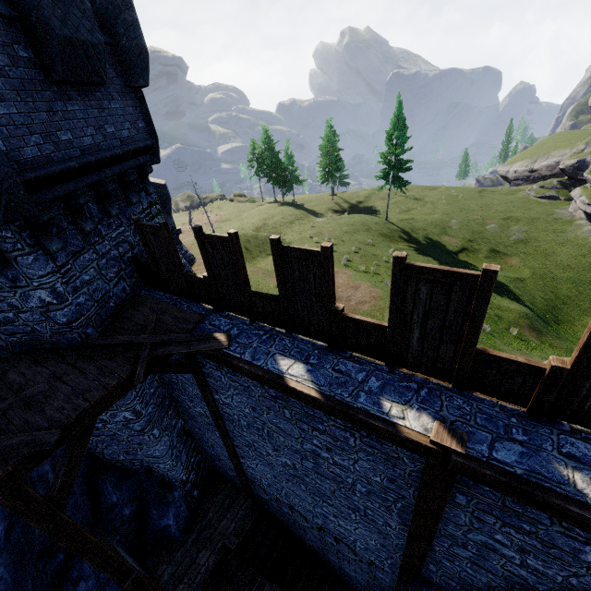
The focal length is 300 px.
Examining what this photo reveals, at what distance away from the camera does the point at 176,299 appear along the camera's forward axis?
7.54m

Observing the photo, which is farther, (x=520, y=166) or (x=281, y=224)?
(x=520, y=166)

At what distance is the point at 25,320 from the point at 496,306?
31860mm

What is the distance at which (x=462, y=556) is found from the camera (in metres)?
5.05

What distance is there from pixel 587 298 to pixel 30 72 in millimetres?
42046

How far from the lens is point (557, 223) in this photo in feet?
125

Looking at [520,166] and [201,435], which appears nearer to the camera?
[201,435]

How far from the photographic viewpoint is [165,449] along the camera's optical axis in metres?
8.73

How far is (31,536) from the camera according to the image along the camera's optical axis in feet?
20.1

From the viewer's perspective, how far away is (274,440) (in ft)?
22.2

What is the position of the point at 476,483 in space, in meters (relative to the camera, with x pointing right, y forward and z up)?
(2.38, 3.88, -2.47)

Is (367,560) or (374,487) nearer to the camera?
(374,487)

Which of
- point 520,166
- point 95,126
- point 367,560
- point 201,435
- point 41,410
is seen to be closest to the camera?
point 41,410

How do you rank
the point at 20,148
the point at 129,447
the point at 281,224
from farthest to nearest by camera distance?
1. the point at 281,224
2. the point at 129,447
3. the point at 20,148

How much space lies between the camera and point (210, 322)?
6.55 metres

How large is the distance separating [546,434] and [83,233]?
28.1 ft

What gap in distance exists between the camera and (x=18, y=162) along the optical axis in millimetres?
4531

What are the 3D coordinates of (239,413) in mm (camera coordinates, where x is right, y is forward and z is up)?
(-1329, 7027, -2800)

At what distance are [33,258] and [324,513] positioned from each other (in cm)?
854

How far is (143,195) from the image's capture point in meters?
8.60

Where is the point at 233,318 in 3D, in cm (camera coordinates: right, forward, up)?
(-139, 659, -50)

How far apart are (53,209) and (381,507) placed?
27.8 ft

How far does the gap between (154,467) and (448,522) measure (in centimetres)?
813
